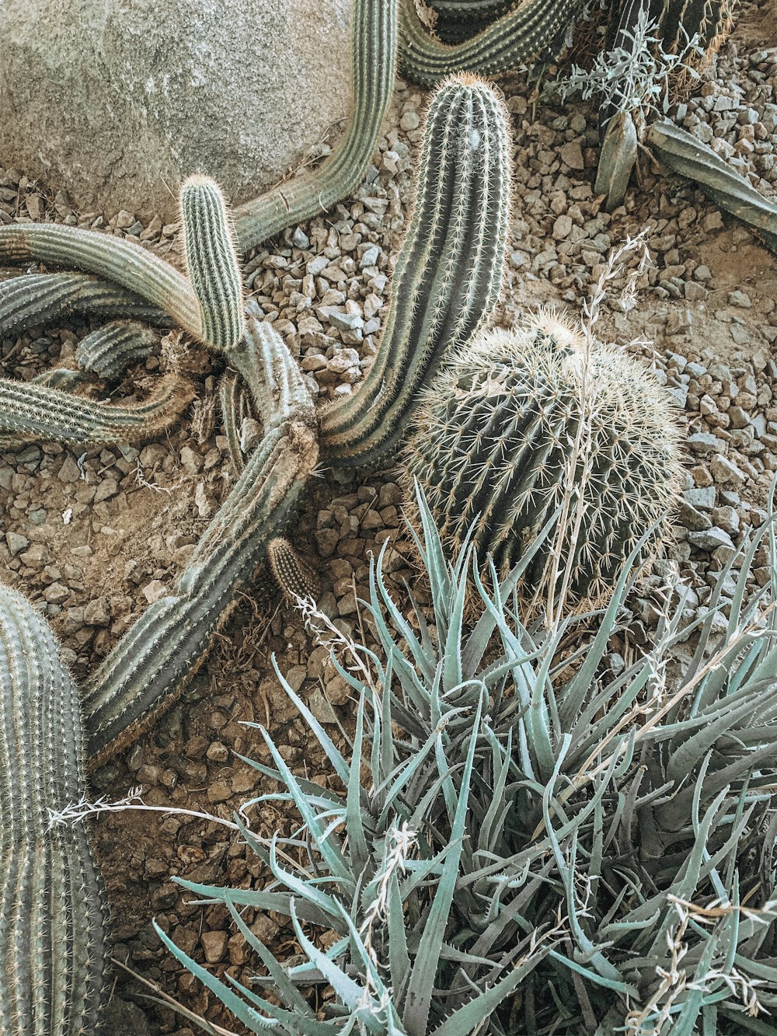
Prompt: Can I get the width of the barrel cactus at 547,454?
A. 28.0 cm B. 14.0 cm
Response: A

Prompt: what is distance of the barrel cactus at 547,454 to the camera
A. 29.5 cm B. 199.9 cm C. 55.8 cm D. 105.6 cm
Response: D

